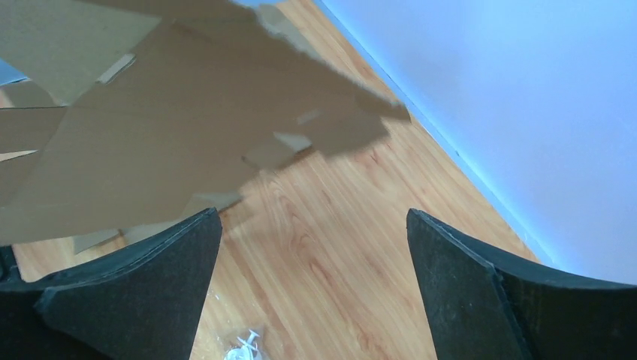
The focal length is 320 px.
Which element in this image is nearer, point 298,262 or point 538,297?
point 538,297

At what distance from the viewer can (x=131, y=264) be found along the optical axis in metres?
0.083

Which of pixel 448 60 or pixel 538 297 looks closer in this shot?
pixel 538 297

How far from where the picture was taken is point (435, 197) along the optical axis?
0.591m

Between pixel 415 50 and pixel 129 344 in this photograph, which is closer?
pixel 129 344

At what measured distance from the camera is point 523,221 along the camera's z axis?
1.928ft

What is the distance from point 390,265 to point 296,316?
0.559ft

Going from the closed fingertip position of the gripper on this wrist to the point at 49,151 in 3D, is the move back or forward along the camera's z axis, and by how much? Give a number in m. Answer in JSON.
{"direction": "forward", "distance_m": 0.036}

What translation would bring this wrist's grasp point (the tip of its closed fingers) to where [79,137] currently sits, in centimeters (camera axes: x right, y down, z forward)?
(-13.3, -4.2, 3.8)

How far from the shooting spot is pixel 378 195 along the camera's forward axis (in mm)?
577

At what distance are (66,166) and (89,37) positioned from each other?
0.324ft

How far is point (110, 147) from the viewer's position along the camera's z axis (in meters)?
0.204

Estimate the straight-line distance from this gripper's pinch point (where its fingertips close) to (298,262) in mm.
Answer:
376

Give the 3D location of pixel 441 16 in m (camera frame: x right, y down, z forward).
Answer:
(0.216, -0.276, 0.546)

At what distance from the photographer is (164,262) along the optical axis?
0.312 feet

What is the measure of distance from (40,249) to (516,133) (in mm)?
756

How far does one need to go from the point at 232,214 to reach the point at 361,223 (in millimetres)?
216

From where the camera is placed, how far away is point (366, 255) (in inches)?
20.75

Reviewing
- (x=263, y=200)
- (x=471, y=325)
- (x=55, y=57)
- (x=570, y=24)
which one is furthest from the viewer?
(x=263, y=200)

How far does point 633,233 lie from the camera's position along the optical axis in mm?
448

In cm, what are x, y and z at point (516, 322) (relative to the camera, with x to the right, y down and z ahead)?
(4.3, 3.1, 6.9)

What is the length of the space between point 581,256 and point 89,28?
68.9 cm

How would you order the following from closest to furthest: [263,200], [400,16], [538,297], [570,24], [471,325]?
[538,297], [471,325], [570,24], [263,200], [400,16]

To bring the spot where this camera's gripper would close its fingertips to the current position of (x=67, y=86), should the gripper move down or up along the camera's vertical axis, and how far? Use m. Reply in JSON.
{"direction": "up", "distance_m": 0.064}

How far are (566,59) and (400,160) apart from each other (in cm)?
28.6

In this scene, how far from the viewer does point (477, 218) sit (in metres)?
0.583

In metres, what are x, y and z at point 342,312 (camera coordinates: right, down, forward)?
(0.041, 0.202, 0.484)
